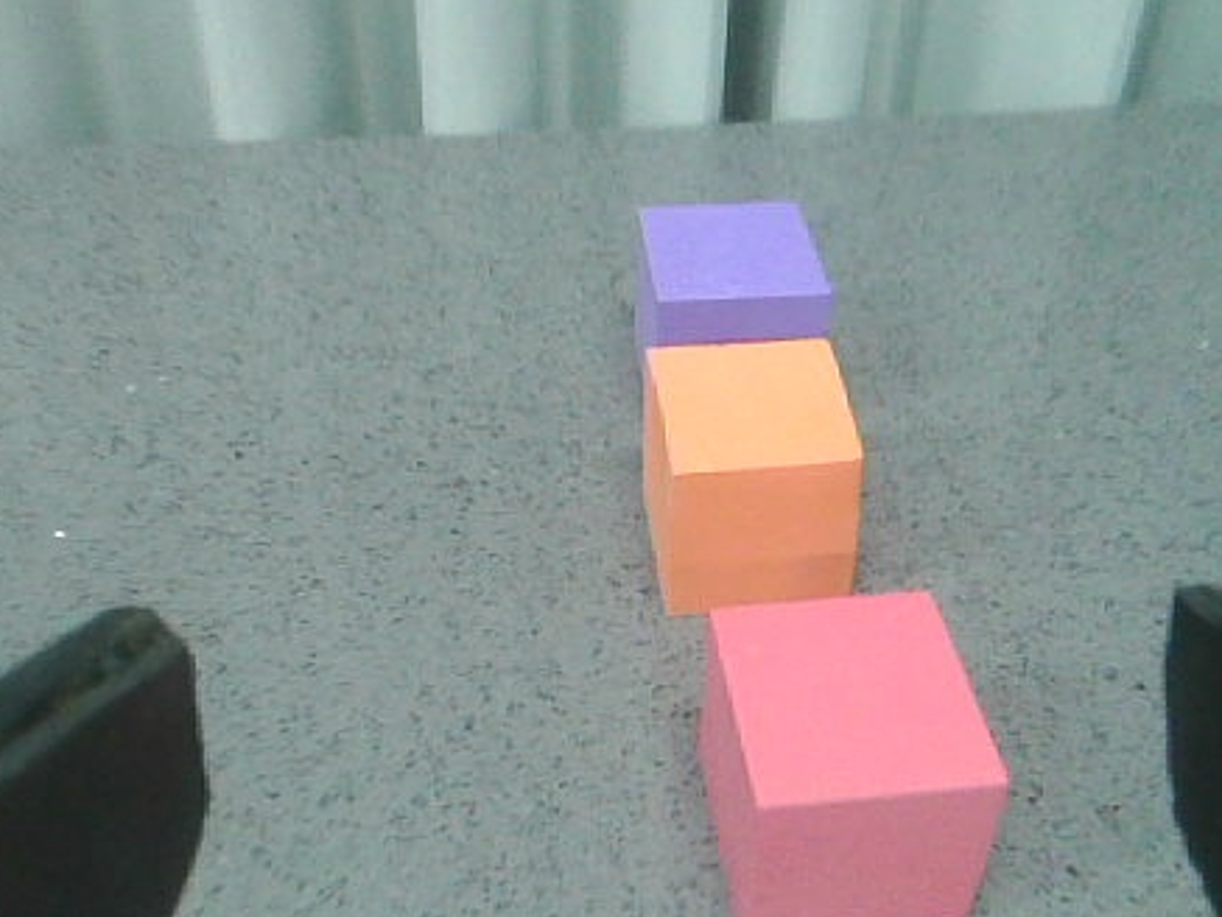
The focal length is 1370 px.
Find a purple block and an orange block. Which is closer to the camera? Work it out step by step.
Purple block: at (734, 272), depth: about 47.5 cm
Orange block: at (750, 437), depth: about 40.5 cm
Compare the depths: 40.5 < 47.5
Answer: orange block
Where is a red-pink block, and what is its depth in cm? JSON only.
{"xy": [857, 781], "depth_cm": 31.4}
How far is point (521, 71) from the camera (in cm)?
67.2
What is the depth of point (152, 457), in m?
0.479
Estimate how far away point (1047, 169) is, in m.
0.657
